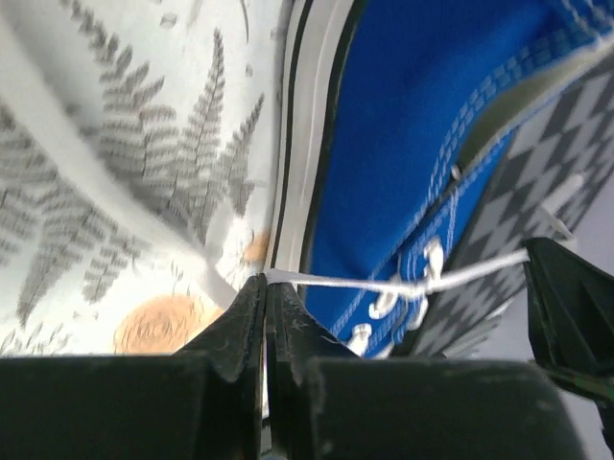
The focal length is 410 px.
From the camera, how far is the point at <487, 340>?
0.732 m
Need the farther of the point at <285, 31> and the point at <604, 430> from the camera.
the point at <604, 430>
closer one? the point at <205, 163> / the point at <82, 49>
the point at <82, 49>
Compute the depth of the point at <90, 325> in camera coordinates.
0.147 m
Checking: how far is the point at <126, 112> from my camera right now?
0.113 m
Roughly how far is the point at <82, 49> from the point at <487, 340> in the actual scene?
0.770 m
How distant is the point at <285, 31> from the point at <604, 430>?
0.303 m
